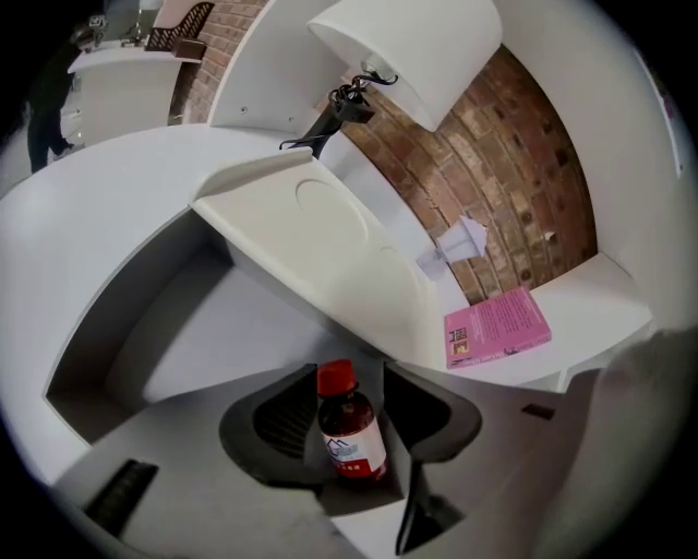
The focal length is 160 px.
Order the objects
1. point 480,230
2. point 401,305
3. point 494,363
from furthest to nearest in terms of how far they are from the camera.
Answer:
point 494,363 → point 480,230 → point 401,305

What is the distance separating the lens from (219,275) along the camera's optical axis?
112 millimetres

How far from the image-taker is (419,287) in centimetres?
19.4

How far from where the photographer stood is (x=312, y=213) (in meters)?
0.12

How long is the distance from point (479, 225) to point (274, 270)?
0.967 ft

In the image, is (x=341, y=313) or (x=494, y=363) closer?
(x=341, y=313)

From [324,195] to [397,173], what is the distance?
337mm

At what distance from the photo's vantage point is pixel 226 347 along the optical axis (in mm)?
97

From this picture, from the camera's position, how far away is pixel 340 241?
12.9 centimetres

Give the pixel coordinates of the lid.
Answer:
(317,246)

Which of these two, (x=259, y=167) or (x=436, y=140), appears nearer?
(x=259, y=167)

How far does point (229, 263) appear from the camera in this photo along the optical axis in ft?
0.39

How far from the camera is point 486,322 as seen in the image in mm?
332

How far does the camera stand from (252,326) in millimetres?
116

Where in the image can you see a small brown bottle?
(350, 429)

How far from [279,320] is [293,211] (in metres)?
0.09

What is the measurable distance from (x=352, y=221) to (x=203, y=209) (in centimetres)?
12.2

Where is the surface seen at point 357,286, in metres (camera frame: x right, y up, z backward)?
(0.005, -0.005, -0.120)

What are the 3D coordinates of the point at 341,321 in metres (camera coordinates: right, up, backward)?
(-0.005, -0.027, -0.102)
